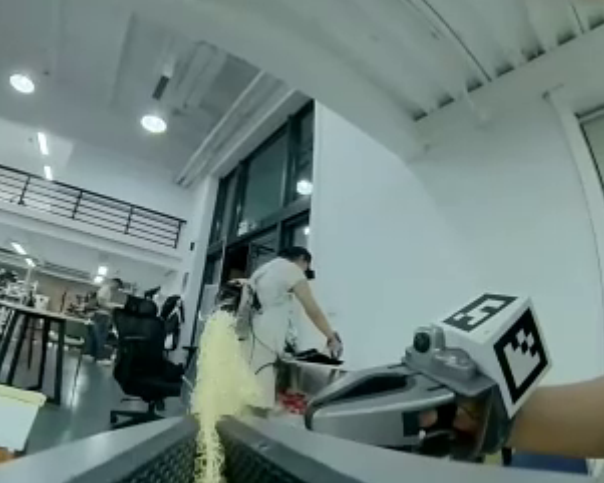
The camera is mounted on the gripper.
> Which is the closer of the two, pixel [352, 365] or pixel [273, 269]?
pixel [273, 269]
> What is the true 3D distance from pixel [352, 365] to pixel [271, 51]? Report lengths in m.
2.33
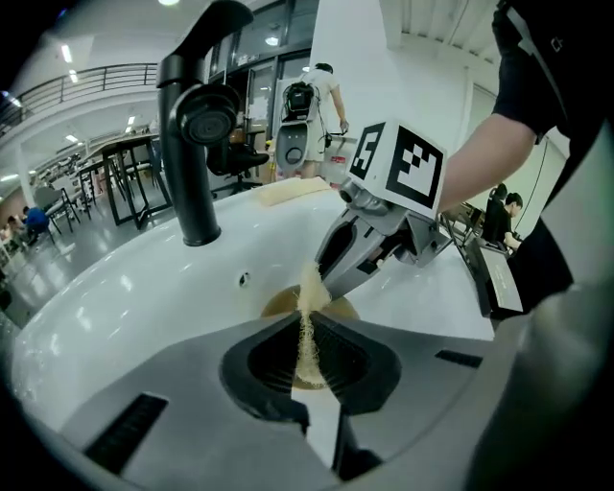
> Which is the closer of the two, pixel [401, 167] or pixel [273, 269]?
pixel [401, 167]
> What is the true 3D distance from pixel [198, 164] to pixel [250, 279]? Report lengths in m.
0.13
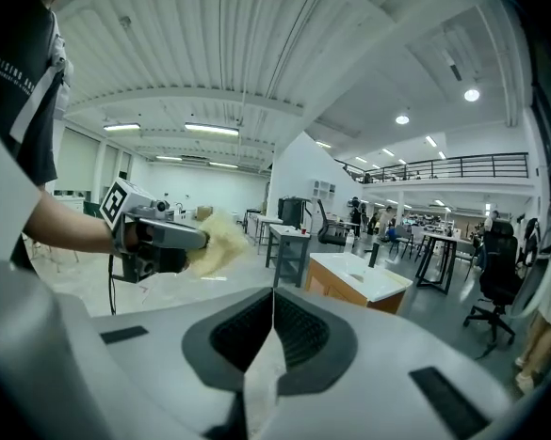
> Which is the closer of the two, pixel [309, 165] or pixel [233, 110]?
pixel [233, 110]
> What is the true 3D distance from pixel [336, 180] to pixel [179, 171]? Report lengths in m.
6.60
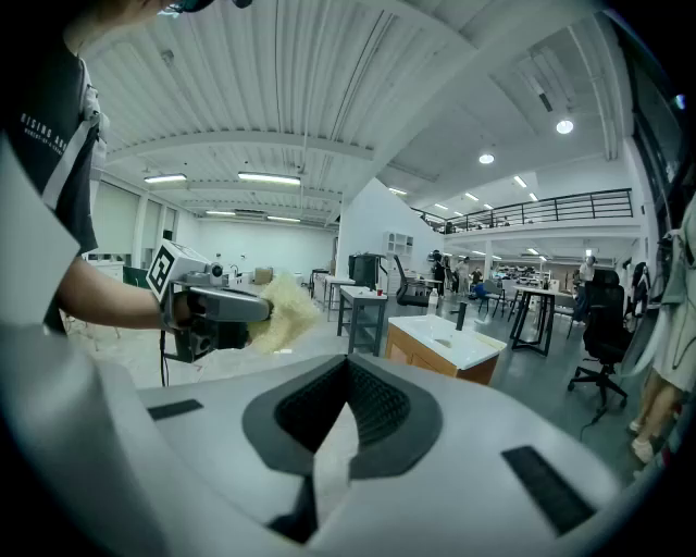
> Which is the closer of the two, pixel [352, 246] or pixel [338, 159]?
pixel [338, 159]
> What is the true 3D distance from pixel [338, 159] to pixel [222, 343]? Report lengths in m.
3.16
